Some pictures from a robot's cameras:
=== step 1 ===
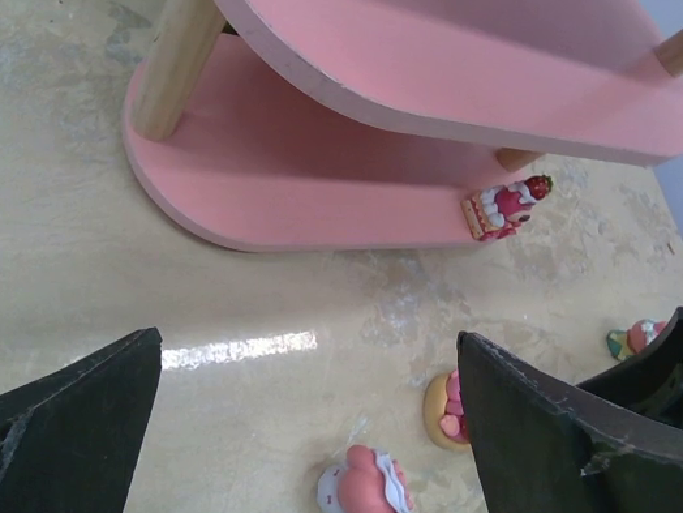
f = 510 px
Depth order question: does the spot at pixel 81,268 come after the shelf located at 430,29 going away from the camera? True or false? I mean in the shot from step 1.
True.
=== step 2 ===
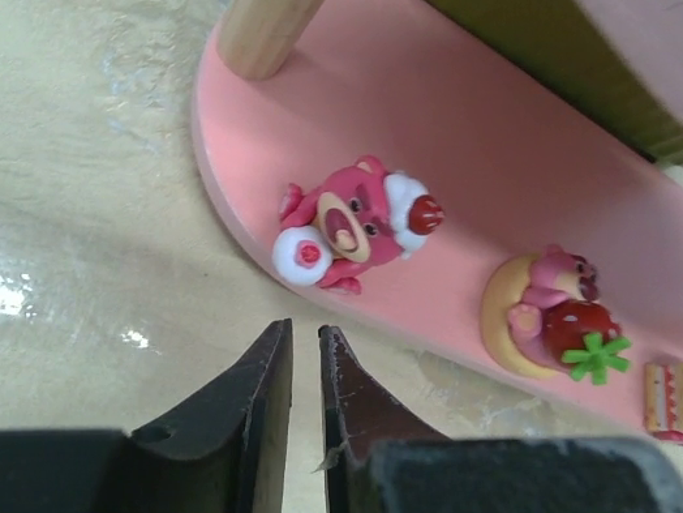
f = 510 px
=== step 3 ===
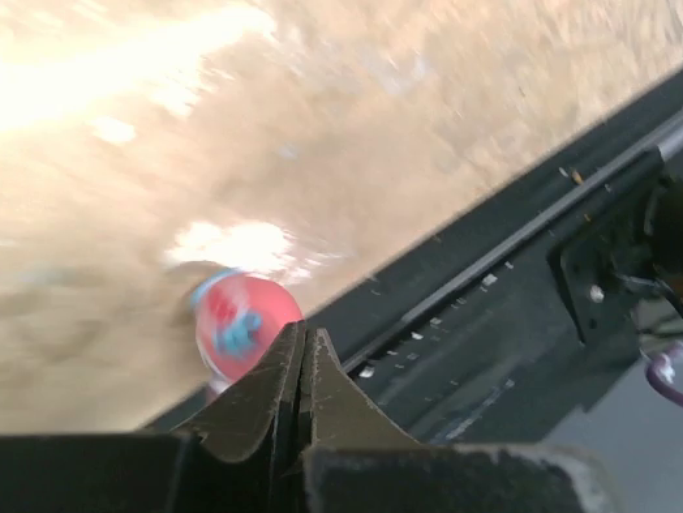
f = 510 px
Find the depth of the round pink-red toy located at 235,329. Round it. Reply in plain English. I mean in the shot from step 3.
From the lens, the round pink-red toy located at 235,329 is about 17 cm away.
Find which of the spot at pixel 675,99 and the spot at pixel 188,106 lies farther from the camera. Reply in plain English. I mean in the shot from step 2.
When the spot at pixel 675,99 and the spot at pixel 188,106 are compared by camera distance, the farther is the spot at pixel 188,106.
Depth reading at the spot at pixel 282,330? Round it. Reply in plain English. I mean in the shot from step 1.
The spot at pixel 282,330 appears at a camera distance of 37 cm.
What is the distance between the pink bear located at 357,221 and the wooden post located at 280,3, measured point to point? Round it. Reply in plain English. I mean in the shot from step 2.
The straight-line distance between the pink bear located at 357,221 and the wooden post located at 280,3 is 8 cm.
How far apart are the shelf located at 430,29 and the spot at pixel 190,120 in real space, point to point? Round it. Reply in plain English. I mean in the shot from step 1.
The distance from the shelf located at 430,29 to the spot at pixel 190,120 is 18 cm.
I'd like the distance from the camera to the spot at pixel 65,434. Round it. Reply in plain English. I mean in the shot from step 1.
The photo places the spot at pixel 65,434 at a depth of 9 cm.
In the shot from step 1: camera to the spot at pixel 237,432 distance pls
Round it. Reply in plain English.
Measured from the camera, the spot at pixel 237,432 is 33 cm away.
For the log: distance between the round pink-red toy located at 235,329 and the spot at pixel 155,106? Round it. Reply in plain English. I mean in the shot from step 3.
Straight-line distance, the round pink-red toy located at 235,329 to the spot at pixel 155,106: 9 cm.
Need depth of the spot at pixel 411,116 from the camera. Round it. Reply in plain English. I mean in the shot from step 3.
The distance between the lens and the spot at pixel 411,116 is 25 cm.
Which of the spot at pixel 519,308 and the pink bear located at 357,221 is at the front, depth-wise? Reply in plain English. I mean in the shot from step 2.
Checking the spot at pixel 519,308 against the pink bear located at 357,221, the one with less depth is the pink bear located at 357,221.
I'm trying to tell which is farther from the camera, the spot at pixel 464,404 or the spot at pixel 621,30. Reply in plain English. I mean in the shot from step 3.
Checking the spot at pixel 464,404 against the spot at pixel 621,30, the farther from the camera turns out to be the spot at pixel 621,30.
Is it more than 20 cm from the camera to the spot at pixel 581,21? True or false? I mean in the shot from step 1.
True.
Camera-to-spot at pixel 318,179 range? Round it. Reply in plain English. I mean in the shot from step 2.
The depth at the spot at pixel 318,179 is 22 cm.
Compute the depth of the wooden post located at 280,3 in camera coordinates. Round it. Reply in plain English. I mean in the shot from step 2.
Along the camera's viewing axis, the wooden post located at 280,3 is 17 cm out.
